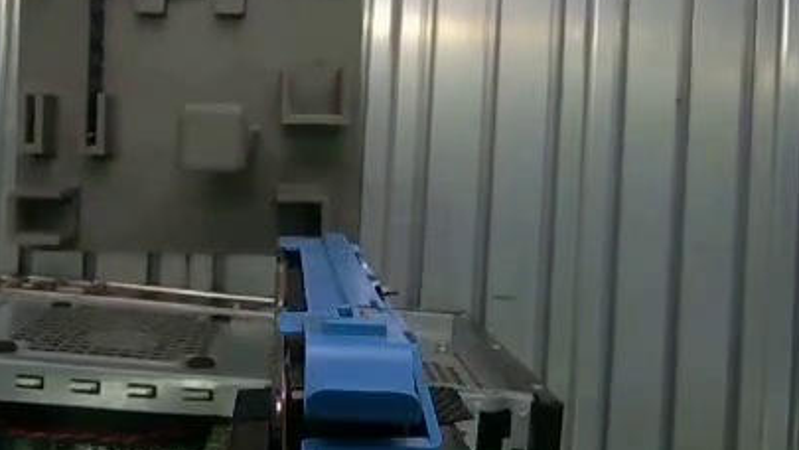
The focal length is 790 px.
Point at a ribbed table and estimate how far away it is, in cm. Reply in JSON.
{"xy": [652, 36], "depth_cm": 48.6}
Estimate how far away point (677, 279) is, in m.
0.48
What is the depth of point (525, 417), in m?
0.31
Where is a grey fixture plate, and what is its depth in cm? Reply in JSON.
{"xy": [186, 75], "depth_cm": 47.4}
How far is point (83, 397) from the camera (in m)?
0.30
